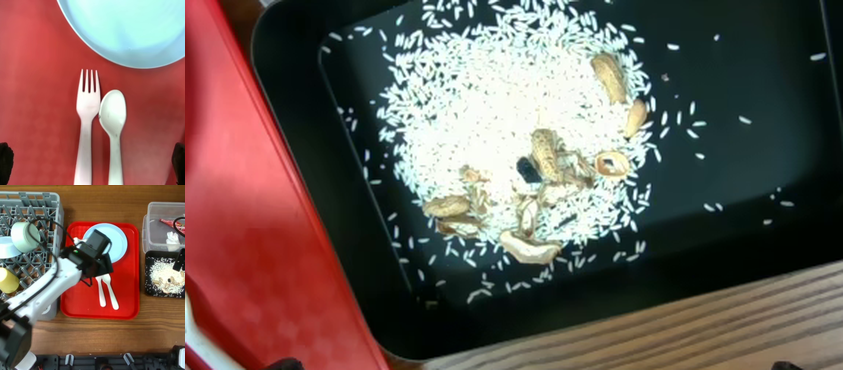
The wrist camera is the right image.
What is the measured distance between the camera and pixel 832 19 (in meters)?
0.217

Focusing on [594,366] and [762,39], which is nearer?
[762,39]

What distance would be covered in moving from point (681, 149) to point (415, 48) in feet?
0.478

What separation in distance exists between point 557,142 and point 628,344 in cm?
12.6

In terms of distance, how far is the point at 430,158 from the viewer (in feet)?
0.855

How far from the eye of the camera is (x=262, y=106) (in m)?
0.268

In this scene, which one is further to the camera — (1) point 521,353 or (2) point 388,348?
(1) point 521,353

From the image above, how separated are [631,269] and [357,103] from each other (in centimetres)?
17.4

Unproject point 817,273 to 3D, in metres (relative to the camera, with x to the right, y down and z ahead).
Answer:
(0.165, 0.048, 0.247)

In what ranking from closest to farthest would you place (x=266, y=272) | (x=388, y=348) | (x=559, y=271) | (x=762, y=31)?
(x=762, y=31)
(x=388, y=348)
(x=559, y=271)
(x=266, y=272)

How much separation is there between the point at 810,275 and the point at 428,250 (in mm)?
212

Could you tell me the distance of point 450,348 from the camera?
252mm

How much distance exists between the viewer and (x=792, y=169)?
0.774ft

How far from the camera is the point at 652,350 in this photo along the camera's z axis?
0.270 m

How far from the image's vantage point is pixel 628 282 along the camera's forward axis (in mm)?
252

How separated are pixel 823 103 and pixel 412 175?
0.214 meters

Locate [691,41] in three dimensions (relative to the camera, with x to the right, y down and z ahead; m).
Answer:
(0.086, -0.069, 0.230)

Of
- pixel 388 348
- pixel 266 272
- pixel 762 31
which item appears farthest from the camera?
pixel 266 272

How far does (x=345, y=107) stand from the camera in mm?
263

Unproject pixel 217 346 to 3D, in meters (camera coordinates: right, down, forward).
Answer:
(-0.189, 0.103, 0.304)

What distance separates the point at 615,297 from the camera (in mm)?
247

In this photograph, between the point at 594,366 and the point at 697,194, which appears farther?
the point at 594,366

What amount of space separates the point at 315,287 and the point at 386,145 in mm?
101
